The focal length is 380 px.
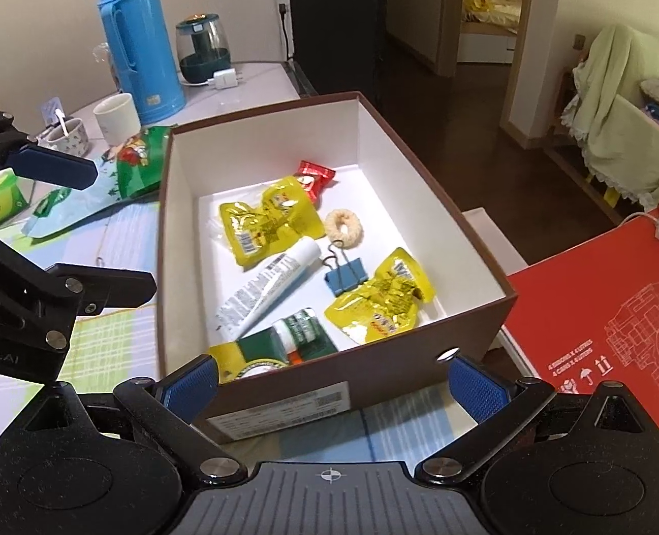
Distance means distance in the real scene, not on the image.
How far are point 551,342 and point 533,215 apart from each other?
1.336 metres

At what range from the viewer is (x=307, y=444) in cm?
29.2

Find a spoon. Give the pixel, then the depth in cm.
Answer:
(60,117), 61.2 cm

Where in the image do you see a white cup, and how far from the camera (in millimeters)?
[117,115], 588 millimeters

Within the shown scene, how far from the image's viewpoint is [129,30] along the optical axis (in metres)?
0.528

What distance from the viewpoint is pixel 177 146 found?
0.428 meters

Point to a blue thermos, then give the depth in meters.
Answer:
(138,38), 0.552 meters

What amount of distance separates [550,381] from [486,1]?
11.003 feet

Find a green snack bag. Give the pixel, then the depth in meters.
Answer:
[144, 160], 0.477 meters

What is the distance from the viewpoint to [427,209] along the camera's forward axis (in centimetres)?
35.1

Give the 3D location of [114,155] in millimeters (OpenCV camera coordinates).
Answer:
(-323, -168, 488)

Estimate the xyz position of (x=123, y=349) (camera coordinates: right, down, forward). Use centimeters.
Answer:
(-21.8, 8.7, 35.3)

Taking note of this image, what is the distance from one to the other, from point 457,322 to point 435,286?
140 mm

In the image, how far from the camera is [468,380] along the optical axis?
0.369 ft

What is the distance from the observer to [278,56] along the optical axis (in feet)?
4.121

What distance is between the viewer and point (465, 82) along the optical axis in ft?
8.139

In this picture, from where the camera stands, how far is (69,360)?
34.4 centimetres

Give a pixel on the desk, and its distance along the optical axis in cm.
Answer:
(118, 241), 45.9 cm

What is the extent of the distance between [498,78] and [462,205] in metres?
1.736

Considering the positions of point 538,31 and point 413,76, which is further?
point 413,76

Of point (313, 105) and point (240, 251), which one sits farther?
point (313, 105)

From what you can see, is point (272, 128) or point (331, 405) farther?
point (272, 128)
